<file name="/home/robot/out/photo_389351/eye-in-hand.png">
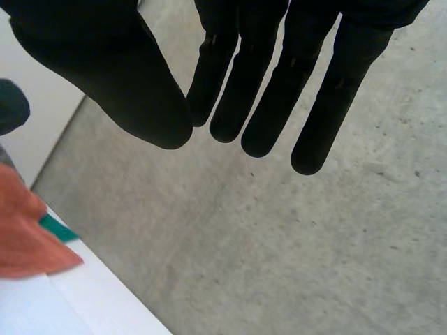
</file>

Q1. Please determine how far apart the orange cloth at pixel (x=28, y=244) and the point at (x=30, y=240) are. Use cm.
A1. Roughly 2.2 centimeters

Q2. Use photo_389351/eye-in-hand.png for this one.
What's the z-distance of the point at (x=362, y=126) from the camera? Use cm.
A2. Roughly 58.9 centimeters

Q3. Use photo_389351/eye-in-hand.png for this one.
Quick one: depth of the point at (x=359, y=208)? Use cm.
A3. Roughly 56.3 centimeters

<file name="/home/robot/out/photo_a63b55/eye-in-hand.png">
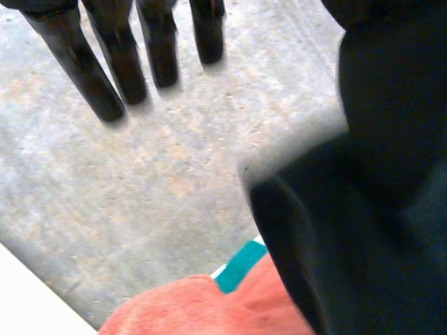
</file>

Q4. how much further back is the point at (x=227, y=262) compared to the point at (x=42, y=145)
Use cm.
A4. Roughly 7.0 centimeters

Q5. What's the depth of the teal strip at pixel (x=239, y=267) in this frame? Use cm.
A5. Roughly 46.7 centimeters

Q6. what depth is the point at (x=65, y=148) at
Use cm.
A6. Roughly 45.7 centimeters

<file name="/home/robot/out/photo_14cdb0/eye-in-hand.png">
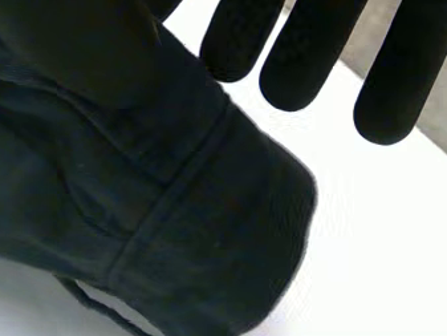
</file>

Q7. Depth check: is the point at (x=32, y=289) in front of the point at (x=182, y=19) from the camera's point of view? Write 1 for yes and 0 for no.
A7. 1

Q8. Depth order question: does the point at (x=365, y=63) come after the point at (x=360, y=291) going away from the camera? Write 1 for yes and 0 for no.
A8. 1

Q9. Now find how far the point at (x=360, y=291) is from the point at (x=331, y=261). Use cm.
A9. Roughly 2.6 centimeters

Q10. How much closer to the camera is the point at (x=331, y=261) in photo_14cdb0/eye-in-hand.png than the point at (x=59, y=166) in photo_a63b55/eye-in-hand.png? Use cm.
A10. 10.0 centimeters

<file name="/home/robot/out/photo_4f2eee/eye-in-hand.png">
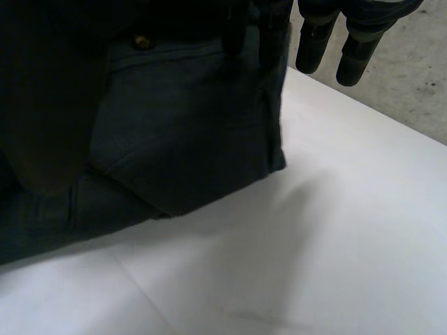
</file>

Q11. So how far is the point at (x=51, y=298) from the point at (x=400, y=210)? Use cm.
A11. Roughly 27.6 centimeters

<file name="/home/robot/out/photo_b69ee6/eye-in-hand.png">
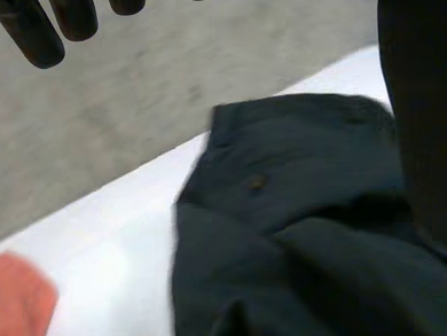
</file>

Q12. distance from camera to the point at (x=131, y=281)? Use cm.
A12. Roughly 44.7 centimeters

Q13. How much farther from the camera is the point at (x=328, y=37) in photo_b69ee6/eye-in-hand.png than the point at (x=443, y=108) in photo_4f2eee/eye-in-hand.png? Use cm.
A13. 47.2 centimeters

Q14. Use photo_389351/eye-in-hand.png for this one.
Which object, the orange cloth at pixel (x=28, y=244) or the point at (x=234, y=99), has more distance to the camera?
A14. The orange cloth at pixel (x=28, y=244)

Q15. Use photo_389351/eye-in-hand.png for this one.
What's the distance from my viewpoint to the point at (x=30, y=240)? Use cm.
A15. Roughly 63.9 centimeters

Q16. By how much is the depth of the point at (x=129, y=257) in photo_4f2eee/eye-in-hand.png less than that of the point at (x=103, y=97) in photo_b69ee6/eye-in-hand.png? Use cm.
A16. 55.4 centimeters

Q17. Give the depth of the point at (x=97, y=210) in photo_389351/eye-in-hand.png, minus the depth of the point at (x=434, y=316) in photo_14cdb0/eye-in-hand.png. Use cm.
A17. 44.0 centimeters

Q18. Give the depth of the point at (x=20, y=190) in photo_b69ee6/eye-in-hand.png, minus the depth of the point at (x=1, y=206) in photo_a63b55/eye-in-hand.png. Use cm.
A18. 20.1 centimeters

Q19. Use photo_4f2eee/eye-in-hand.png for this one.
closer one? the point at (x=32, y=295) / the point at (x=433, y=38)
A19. The point at (x=32, y=295)

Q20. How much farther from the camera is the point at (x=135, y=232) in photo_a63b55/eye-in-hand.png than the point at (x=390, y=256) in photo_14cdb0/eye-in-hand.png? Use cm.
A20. 9.0 centimeters

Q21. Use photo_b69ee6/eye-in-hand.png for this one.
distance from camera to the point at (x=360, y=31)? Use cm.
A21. Roughly 97.6 centimeters

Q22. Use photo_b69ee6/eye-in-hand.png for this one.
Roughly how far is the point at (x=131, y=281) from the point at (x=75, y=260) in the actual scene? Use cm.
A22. Roughly 11.0 centimeters

